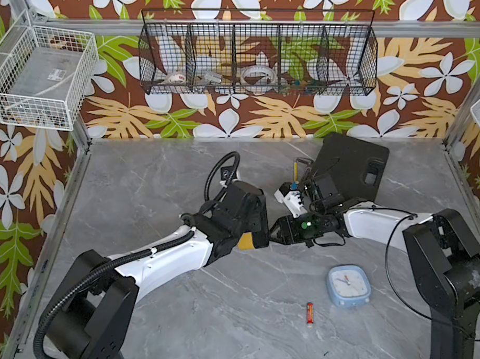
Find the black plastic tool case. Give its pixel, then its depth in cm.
(346, 167), 108.5 cm
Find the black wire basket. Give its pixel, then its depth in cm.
(190, 52), 98.4 cm
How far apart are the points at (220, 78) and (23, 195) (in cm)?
56.9
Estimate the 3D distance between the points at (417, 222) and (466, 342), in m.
0.199
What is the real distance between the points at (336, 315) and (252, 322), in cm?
19.5
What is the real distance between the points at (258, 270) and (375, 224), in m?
0.385
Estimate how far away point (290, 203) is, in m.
0.924
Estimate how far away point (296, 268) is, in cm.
95.1
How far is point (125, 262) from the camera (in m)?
0.496
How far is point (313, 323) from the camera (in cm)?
87.1
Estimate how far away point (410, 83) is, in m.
1.104
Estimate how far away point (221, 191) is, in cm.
71.2
